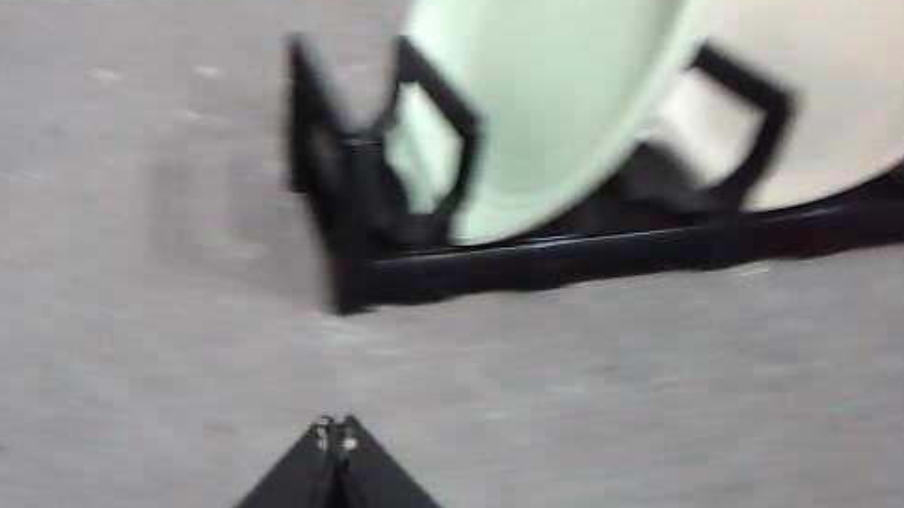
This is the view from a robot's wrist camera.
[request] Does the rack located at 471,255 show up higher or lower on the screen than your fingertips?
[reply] higher
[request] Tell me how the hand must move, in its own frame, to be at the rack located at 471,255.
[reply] right 5.6 centimetres, down 4.3 centimetres, forward 21.4 centimetres
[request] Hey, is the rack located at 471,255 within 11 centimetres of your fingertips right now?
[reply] no
